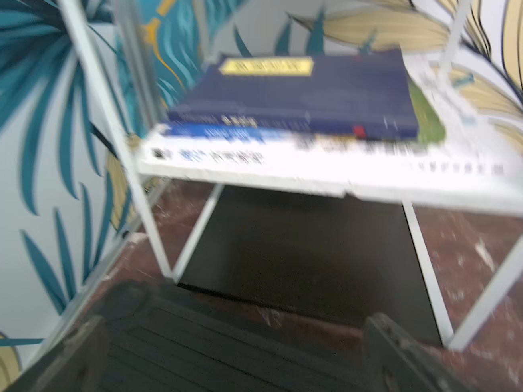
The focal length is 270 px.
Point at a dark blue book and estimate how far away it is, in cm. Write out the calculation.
Position in the image: (332, 95)
Endpoints: (184, 97), (409, 94)
Apparent size = √((409 − 184)² + (97 − 94)²) = 225 px
Actual size ≈ 17.9 cm
Depth = focal length × actual size ÷ apparent size = 270 × 17.9 ÷ 225 = 21.5 cm
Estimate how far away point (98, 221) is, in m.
0.430
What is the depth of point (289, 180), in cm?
18.9
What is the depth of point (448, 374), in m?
0.066
